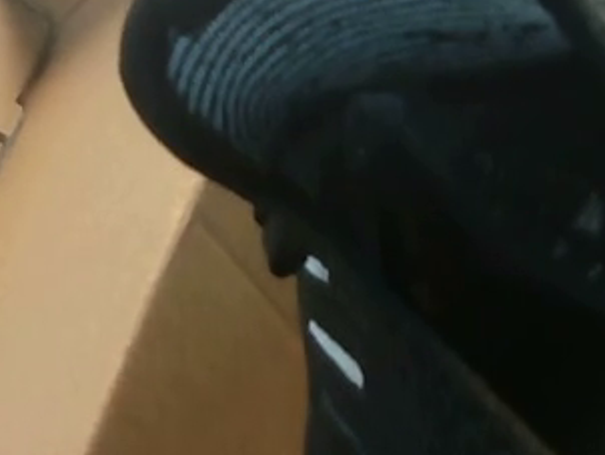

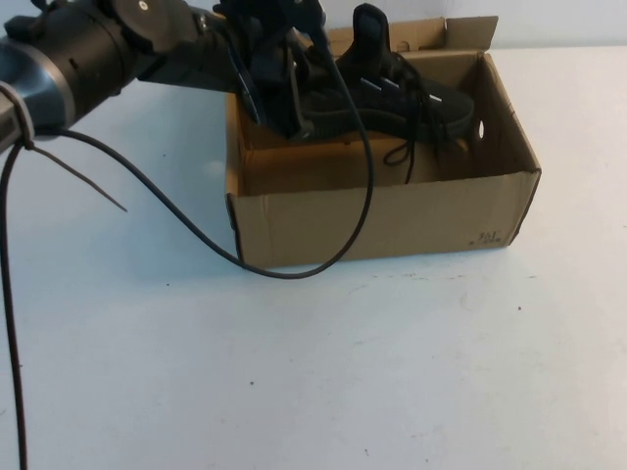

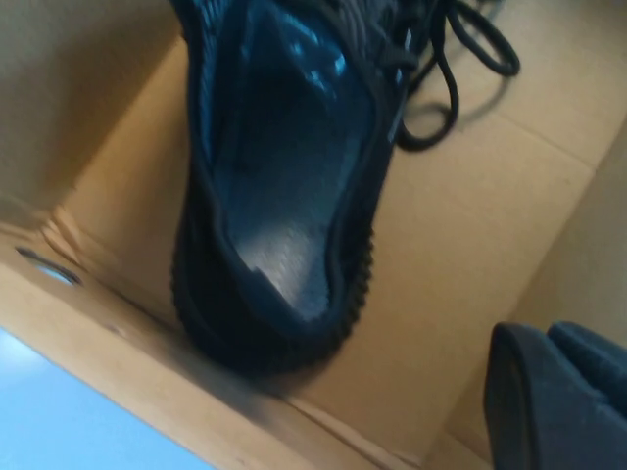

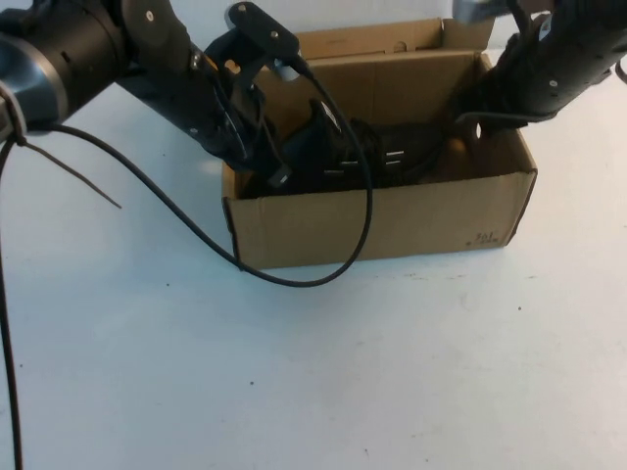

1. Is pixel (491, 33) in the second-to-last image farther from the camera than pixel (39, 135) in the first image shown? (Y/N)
N.
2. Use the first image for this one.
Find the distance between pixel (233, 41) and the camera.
Roughly 15.0 cm.
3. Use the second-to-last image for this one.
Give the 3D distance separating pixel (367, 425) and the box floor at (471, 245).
Roughly 9.1 cm.
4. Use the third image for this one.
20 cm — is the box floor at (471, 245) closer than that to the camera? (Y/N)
N.
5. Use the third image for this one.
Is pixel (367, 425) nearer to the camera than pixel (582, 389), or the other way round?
Pixel (582, 389).
